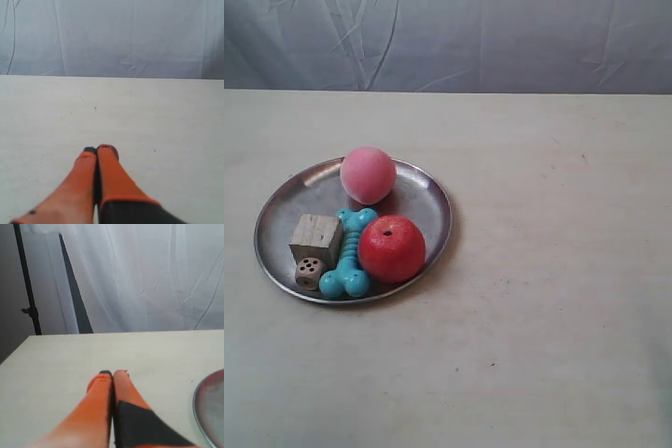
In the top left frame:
Need depth of the point at (x=195, y=25) from the camera. Give it in cm. No need to be exact.
68 centimeters
How far into the scene is the point at (x=33, y=10), counting from the camera (cm)? No need to be exact.
73 centimeters
Say which is more distant from the camera: the point at (x=103, y=187) or the point at (x=154, y=122).
The point at (x=154, y=122)
